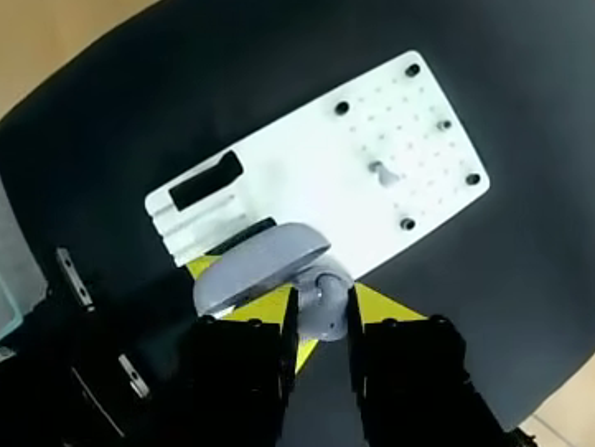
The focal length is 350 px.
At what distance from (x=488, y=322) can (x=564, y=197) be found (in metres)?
0.172

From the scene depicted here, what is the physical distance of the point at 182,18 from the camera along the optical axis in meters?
0.291

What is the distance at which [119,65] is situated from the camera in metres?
0.293

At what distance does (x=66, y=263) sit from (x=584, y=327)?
54.9 cm

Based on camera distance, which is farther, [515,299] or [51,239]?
[515,299]

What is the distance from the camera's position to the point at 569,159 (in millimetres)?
318

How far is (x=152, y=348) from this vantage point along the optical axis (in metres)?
0.316

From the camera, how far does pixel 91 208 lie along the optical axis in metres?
0.306

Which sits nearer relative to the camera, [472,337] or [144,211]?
[144,211]

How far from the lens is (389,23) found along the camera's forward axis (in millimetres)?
297

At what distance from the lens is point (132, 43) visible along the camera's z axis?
291 millimetres

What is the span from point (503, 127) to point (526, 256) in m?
0.146

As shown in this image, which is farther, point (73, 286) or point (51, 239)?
point (51, 239)

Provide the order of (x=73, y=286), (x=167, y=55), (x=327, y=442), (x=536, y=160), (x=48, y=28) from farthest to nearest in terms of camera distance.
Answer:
(x=48, y=28)
(x=327, y=442)
(x=536, y=160)
(x=167, y=55)
(x=73, y=286)

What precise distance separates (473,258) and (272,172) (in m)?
0.217

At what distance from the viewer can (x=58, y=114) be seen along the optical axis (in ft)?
0.968

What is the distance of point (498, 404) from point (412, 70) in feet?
1.356

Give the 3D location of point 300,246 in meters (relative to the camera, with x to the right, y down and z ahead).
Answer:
(0.001, 0.007, 0.105)

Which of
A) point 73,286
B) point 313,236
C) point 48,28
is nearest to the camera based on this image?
point 313,236

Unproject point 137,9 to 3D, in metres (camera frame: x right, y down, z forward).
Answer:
(-0.590, -0.714, 0.963)

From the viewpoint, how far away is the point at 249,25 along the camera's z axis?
0.294 m

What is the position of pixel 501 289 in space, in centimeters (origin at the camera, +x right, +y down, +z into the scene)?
(21.7, 8.0, 32.9)

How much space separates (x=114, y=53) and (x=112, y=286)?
0.233 meters
